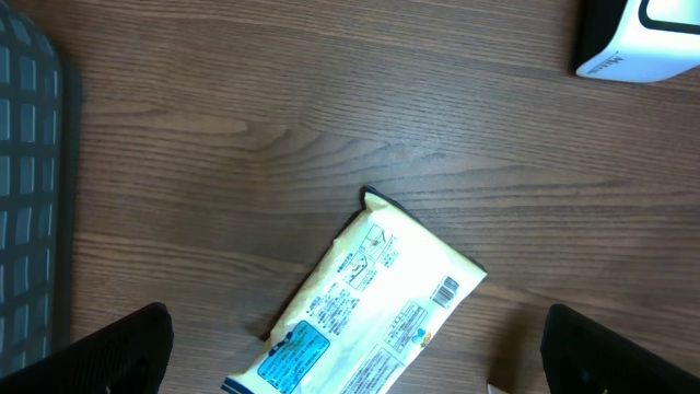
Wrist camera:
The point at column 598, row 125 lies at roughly 0.348 metres from the camera.
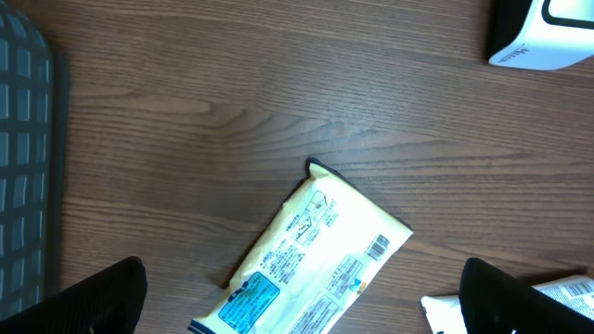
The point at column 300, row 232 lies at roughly 0.324 metres from the camera.
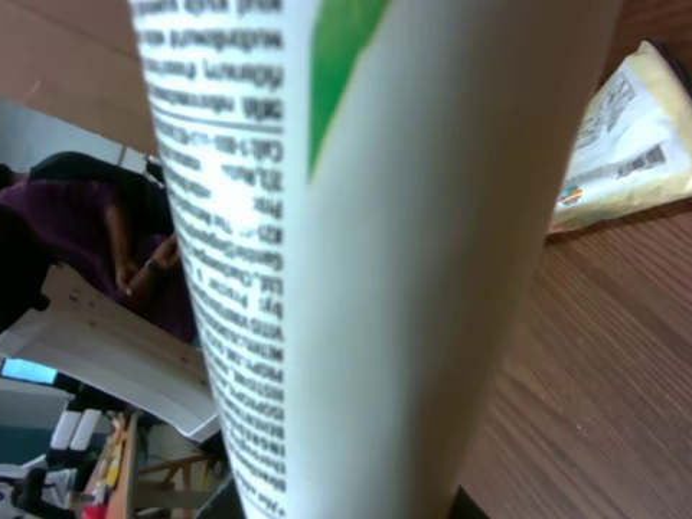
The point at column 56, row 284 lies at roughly 0.325 metres from the camera.
